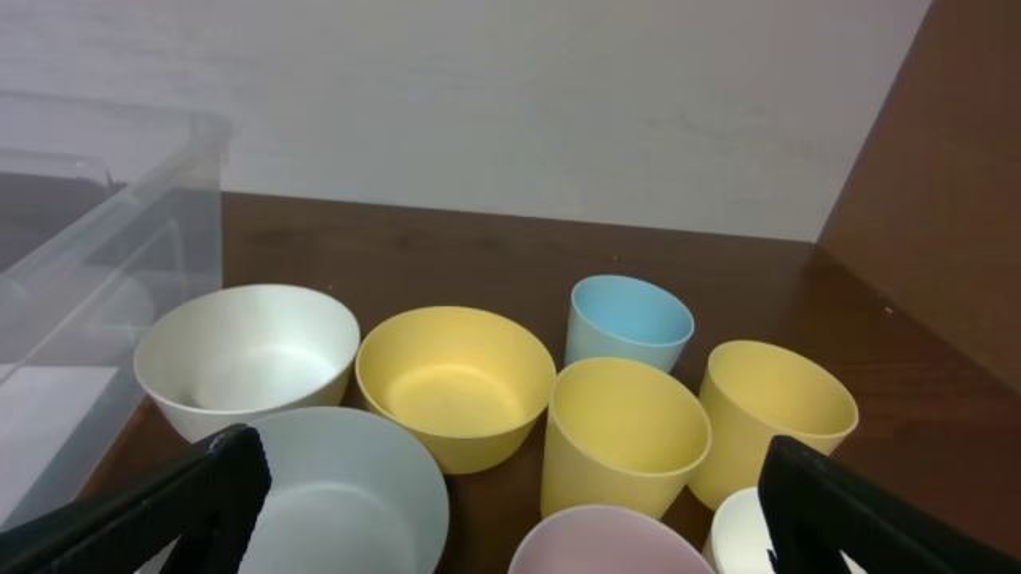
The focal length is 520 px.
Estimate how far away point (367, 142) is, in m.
0.56
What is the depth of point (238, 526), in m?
0.09
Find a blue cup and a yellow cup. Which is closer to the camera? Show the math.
Blue cup: pixel (632, 321), depth ≈ 35.3 cm
Yellow cup: pixel (629, 437), depth ≈ 28.4 cm
Compare the depths: 28.4 < 35.3
Answer: yellow cup
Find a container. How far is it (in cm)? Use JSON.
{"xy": [107, 166], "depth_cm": 35.5}
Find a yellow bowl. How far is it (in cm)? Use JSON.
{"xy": [455, 369], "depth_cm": 36.7}
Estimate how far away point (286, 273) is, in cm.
44.9
